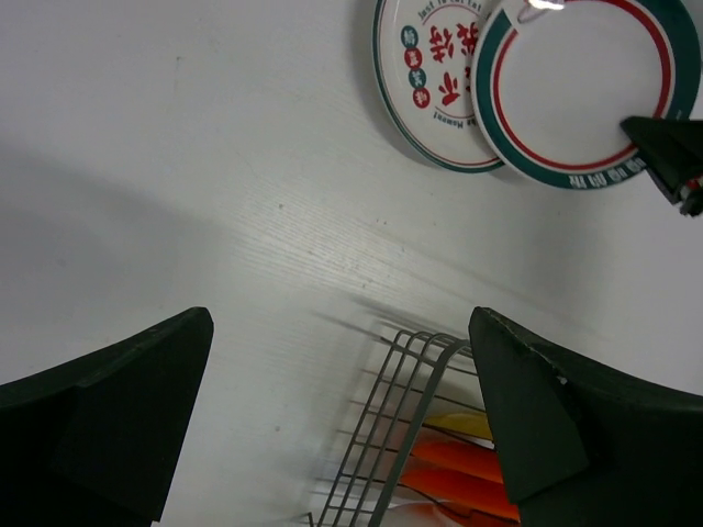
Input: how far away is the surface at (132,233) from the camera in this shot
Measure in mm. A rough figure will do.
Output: Roughly 294 mm
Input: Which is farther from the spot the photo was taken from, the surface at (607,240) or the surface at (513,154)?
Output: The surface at (607,240)
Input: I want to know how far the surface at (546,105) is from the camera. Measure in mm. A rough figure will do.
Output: Roughly 390 mm
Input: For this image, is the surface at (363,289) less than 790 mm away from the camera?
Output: Yes
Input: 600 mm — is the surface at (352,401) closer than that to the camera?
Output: Yes
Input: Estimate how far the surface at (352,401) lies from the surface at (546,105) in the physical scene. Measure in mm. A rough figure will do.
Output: Roughly 325 mm
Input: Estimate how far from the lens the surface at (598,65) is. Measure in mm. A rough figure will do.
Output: Roughly 382 mm
